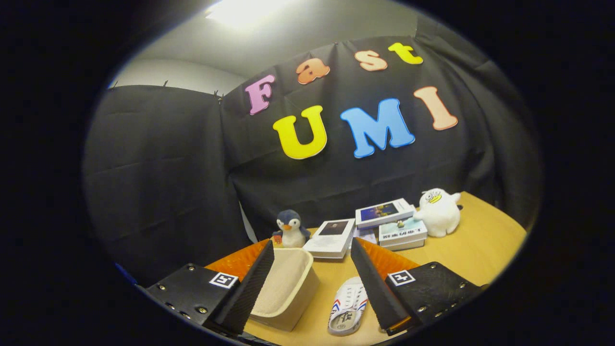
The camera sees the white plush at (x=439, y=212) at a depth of 39.7 cm.
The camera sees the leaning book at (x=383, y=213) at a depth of 60.3 cm.
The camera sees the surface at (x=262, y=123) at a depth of 101.1 cm.
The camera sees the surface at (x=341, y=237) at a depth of 56.6 cm.
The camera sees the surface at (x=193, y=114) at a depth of 83.9 cm.
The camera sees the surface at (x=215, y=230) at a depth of 83.9 cm.
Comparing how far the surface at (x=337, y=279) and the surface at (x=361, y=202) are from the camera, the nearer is the surface at (x=337, y=279).
